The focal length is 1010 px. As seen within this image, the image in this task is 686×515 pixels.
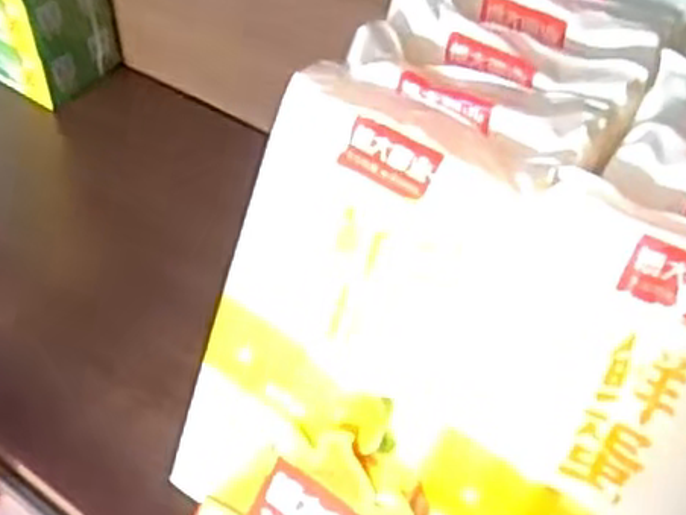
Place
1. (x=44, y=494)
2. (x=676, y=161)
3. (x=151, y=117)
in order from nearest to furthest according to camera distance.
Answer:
(x=676, y=161), (x=44, y=494), (x=151, y=117)

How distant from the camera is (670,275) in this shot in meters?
0.39

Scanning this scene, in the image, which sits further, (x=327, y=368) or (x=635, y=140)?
(x=327, y=368)

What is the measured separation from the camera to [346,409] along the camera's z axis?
0.46 m

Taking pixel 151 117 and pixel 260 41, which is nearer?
pixel 260 41

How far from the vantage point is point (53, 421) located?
59.0 centimetres

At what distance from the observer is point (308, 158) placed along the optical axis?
45.2cm

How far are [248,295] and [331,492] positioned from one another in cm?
10.1

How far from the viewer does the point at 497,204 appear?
412 millimetres

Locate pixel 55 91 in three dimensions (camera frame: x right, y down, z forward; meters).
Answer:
(-0.221, -0.127, 0.762)

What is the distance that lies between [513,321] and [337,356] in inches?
3.38

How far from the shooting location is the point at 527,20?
478 mm

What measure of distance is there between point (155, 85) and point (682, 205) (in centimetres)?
48.4

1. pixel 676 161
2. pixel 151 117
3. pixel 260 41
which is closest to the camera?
pixel 676 161

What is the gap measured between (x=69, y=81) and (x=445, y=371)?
0.45 metres

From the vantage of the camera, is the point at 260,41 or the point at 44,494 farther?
the point at 260,41

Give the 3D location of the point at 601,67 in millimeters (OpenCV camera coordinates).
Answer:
(112, -82, 443)

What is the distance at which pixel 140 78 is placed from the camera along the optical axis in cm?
78.3

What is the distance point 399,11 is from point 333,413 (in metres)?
0.19

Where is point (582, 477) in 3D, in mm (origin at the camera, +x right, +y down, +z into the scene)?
(97, 89, 416)

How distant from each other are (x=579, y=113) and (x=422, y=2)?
100 millimetres

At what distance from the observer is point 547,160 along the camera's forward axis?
0.42m

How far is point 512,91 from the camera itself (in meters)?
0.45
